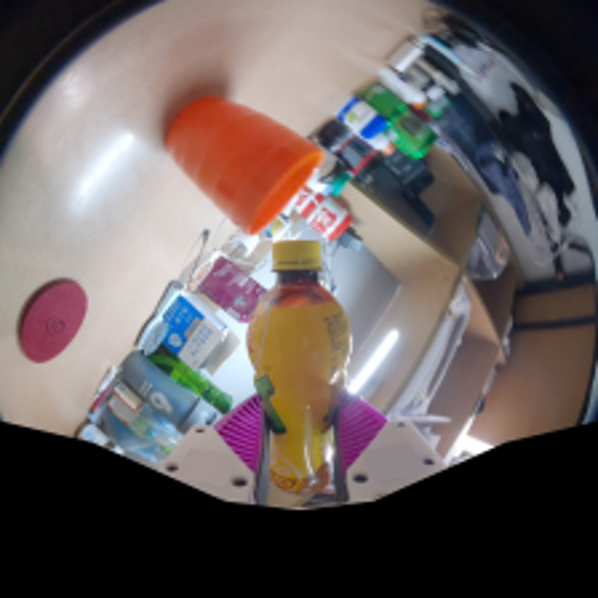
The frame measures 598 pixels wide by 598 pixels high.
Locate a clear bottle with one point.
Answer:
(300, 361)

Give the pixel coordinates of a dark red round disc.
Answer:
(52, 324)

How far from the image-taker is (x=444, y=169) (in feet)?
1.967

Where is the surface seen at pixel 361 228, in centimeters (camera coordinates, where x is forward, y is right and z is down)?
(65.5, 18.2, -20.6)

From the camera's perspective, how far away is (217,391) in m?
0.496

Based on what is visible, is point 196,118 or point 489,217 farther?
point 489,217

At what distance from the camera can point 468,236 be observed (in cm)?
54.5

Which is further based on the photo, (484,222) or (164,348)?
(484,222)

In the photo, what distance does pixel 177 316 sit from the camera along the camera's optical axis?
42.6cm

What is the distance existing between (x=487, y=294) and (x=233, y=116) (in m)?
1.051

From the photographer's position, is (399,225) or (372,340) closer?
(399,225)

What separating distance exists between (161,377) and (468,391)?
0.838m

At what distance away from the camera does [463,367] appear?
63.3 centimetres

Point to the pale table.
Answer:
[108, 201]

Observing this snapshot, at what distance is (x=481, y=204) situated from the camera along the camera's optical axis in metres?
0.568

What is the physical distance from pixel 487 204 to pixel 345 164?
1.819 feet

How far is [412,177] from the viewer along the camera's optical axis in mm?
561

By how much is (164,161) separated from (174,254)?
0.181 m

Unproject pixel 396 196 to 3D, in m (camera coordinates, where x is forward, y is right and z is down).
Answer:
(0.847, 0.399, -0.422)

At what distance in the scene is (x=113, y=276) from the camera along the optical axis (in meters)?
0.176

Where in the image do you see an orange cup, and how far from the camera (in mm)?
(244, 153), 102 mm
